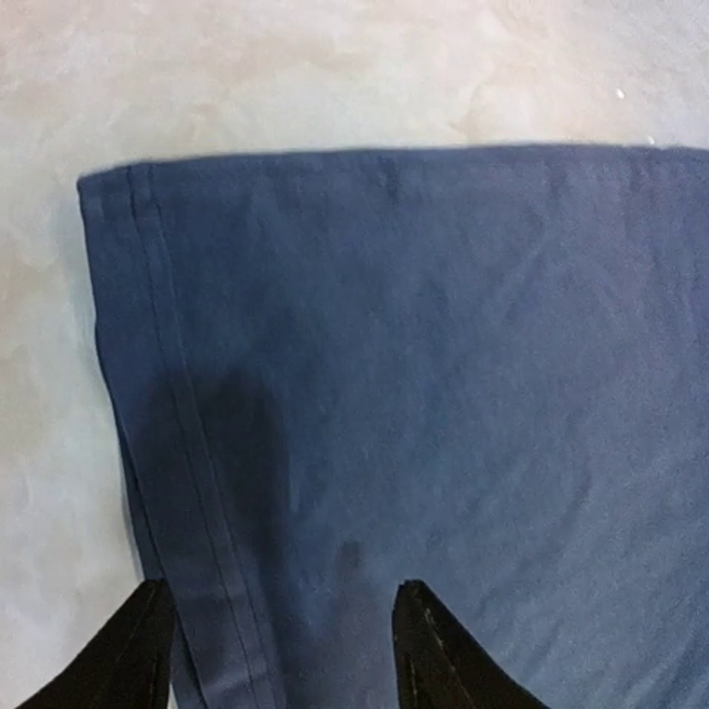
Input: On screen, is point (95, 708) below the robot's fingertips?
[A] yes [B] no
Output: A
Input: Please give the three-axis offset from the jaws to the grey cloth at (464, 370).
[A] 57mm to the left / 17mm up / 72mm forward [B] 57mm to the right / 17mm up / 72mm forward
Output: B
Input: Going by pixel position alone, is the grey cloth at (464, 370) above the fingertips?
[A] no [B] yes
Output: B
